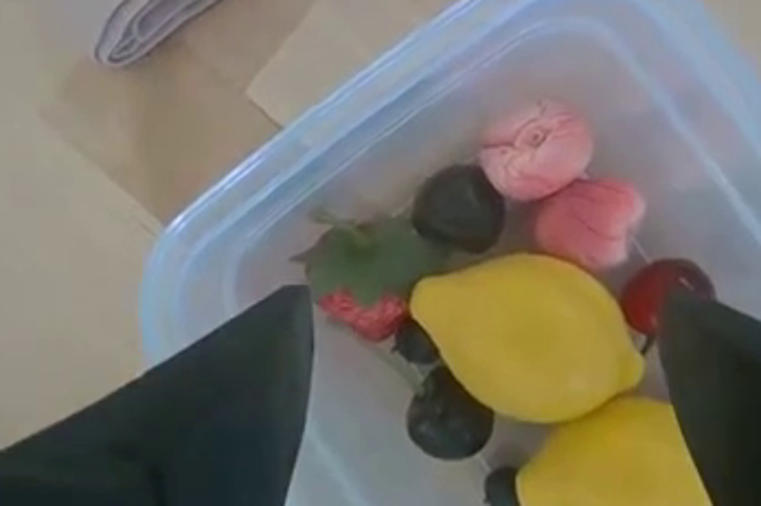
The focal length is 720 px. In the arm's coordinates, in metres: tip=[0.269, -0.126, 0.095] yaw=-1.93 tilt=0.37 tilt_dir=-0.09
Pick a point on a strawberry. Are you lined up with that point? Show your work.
Strawberry: at (367, 261)
Where the gripper would land: (495, 299)
Error right in the image ≈ -0.034 m
Error up in the image ≈ 0.008 m
Image right, in the arm's axes = (cos(yaw), sin(yaw)) = (cos(-1.93), sin(-1.93)) = (-0.352, -0.936)
Image up, in the arm's axes = (-sin(yaw), cos(yaw)) = (0.936, -0.352)
Move = error right × image right + error up × image up = -0.034 × (-0.352, -0.936) + 0.008 × (0.936, -0.352) = (0.019, 0.029) m
Goal = tip + move = (0.269, -0.126) + (0.019, 0.029) = (0.288, -0.097) m
Distance to move = √(0.019² + 0.029²) = 0.035 m
Lined up (within 0.02 m)? 0.035 ≥ 0.02, so no
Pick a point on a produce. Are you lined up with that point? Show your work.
Produce: at (518, 316)
Where the gripper would land: (495, 299)
Error right in the image ≈ 0.006 m
Error up in the image ≈ -0.003 m
Image right, in the arm's axes = (cos(yaw), sin(yaw)) = (cos(-1.93), sin(-1.93)) = (-0.352, -0.936)
Image up, in the arm's axes = (-sin(yaw), cos(yaw)) = (0.936, -0.352)
Move = error right × image right + error up × image up = 0.006 × (-0.352, -0.936) + (-0.003) × (0.936, -0.352) = (-0.005, -0.005) m
Goal = tip + move = (0.269, -0.126) + (-0.005, -0.005) = (0.264, -0.131) m
Distance to move = √((-0.005)² + (-0.005)²) = 0.007 m
Lined up (within 0.02 m)? 0.007 < 0.02, so yes
